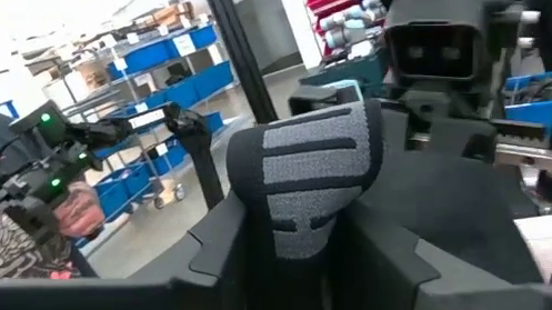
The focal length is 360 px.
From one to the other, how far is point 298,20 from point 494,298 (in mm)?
5678

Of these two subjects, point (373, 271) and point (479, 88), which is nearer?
point (373, 271)

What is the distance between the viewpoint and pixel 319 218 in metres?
0.088

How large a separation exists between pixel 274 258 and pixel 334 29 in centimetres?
281.0

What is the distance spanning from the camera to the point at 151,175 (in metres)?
3.882

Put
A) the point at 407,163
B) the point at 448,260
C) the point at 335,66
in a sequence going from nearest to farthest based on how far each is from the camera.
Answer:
the point at 448,260 < the point at 407,163 < the point at 335,66

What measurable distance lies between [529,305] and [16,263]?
0.827m

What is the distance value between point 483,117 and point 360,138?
0.445 feet

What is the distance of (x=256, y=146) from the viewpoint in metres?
0.089

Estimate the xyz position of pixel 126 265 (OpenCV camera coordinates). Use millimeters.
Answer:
(-1260, 920, 2962)

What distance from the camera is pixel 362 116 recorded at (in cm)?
8.5

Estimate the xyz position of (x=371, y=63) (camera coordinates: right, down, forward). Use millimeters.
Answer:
(660, -635, 2501)

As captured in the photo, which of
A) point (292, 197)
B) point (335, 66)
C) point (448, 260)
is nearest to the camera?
point (448, 260)

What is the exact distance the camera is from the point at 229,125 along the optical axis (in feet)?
16.389

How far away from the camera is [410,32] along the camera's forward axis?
188 mm

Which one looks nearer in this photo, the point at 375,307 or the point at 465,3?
the point at 375,307

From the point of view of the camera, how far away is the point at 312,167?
0.087 meters

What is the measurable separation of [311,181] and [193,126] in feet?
2.515

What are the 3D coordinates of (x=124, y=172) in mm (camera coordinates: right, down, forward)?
(-1598, 186, 3709)

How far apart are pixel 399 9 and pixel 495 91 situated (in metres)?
0.066

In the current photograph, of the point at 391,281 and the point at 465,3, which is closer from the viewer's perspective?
the point at 391,281

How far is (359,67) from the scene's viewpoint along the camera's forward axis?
2533 millimetres

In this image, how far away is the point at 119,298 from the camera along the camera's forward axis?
34mm
